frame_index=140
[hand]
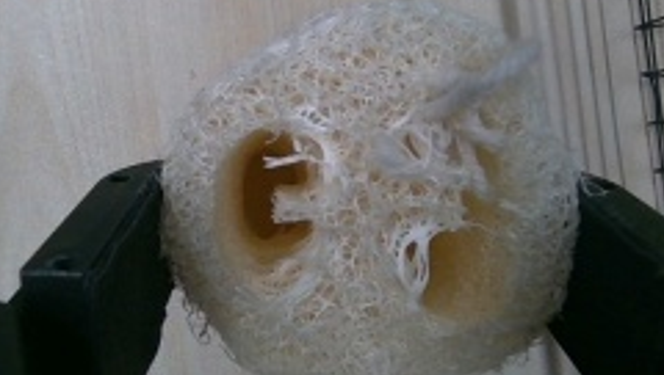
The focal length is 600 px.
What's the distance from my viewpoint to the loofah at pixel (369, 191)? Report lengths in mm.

approx. 75 millimetres

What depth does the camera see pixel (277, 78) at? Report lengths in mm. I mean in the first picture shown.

approx. 74 millimetres

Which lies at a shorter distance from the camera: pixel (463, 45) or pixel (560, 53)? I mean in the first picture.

pixel (463, 45)

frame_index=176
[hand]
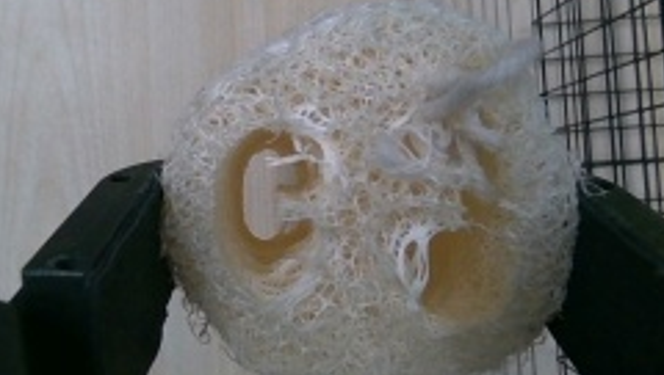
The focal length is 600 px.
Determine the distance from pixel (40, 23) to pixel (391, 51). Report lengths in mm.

approx. 174 millimetres

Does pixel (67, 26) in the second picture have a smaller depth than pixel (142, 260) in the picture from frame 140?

nope

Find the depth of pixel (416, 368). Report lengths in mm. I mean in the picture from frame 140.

approx. 80 millimetres

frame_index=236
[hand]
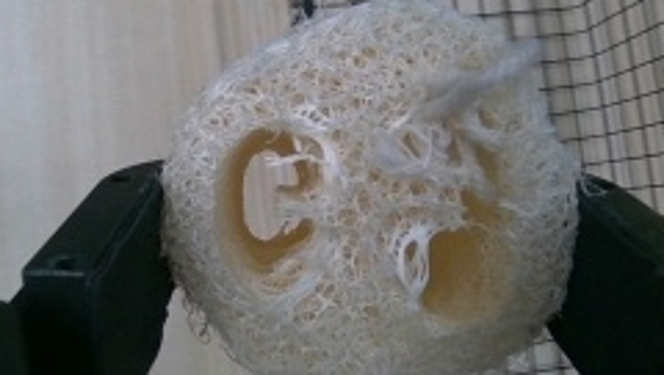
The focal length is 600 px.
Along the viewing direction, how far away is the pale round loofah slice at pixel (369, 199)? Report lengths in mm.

approx. 76 millimetres

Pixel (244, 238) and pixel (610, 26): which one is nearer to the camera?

pixel (244, 238)

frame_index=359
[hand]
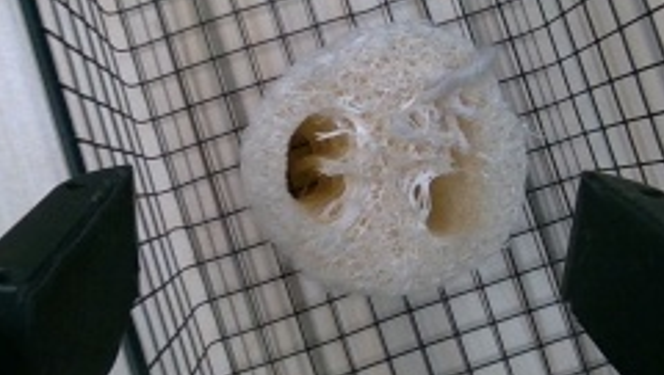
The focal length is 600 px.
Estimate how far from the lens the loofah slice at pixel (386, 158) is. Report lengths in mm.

approx. 131 millimetres

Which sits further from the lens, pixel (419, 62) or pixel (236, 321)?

pixel (236, 321)

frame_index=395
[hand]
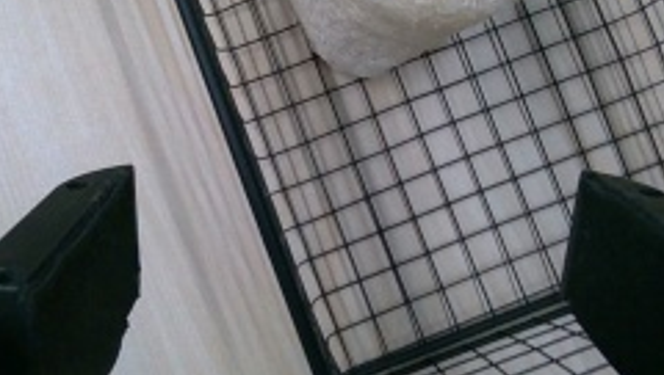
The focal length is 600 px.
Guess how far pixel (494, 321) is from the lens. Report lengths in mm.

approx. 214 millimetres

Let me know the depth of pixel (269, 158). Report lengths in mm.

approx. 208 millimetres

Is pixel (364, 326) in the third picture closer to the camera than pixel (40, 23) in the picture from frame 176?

yep

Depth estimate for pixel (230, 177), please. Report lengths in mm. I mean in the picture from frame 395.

approx. 209 millimetres

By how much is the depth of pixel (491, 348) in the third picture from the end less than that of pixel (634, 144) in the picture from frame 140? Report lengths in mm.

94 millimetres

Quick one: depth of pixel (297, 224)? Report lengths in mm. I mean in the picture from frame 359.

approx. 133 millimetres

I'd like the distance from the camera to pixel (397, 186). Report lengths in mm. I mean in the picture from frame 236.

approx. 76 millimetres

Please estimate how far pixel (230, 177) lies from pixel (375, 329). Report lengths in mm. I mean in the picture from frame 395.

approx. 72 millimetres

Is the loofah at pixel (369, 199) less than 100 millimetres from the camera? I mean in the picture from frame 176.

yep

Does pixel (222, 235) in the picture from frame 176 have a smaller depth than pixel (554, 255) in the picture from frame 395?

yep

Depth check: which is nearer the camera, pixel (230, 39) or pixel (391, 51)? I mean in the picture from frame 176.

pixel (391, 51)

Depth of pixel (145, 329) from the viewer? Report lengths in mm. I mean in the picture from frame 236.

approx. 81 millimetres

